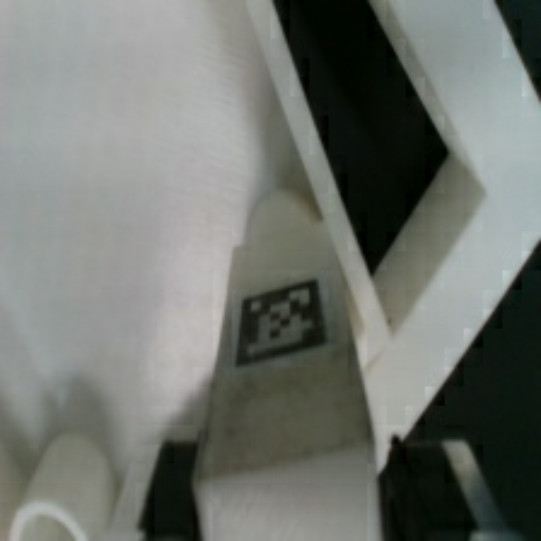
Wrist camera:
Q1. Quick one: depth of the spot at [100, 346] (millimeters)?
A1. approx. 158 mm

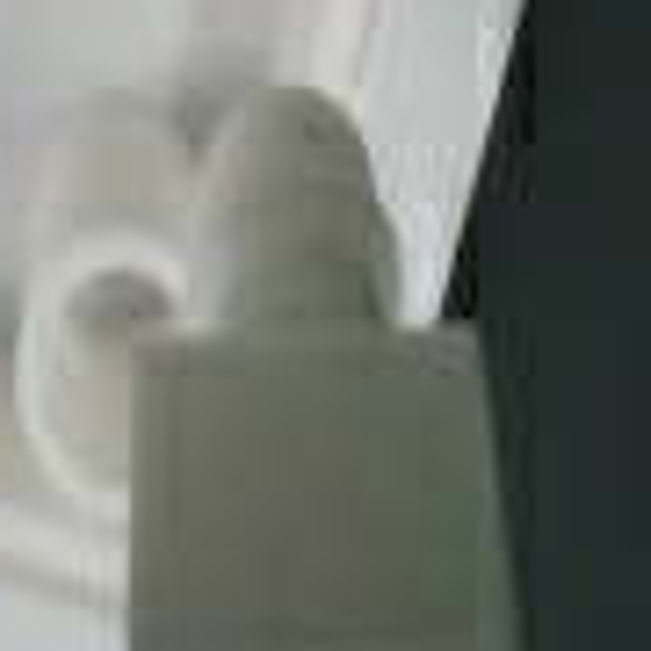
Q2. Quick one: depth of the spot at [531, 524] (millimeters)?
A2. approx. 238 mm

